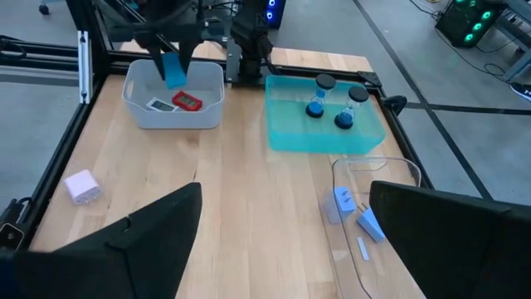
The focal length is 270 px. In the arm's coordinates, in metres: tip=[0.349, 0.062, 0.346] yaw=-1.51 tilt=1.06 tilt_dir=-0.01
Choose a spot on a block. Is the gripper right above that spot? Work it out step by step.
Block: pixel (173, 70)
Spot straight below the gripper: below the image
Gap right in the image ≈ -0.148 m
Gap up in the image ≈ 0.352 m
Image right, in the arm's axes = (cos(yaw), sin(yaw)) = (cos(-1.51), sin(-1.51)) = (0.061, -0.998)
Image up, in the arm's axes = (-sin(yaw), cos(yaw)) = (0.998, 0.061)
Move = gap right × image right + gap up × image up = -0.148 × (0.061, -0.998) + 0.352 × (0.998, 0.061) = (0.342, 0.169) m
Goal = tip + move = (0.349, 0.062) + (0.342, 0.169) = (0.691, 0.231) m
Distance to move = √(0.342² + 0.169²) = 0.381 m
Lined up (within 0.02 m)? 0.381 ≥ 0.02, so no
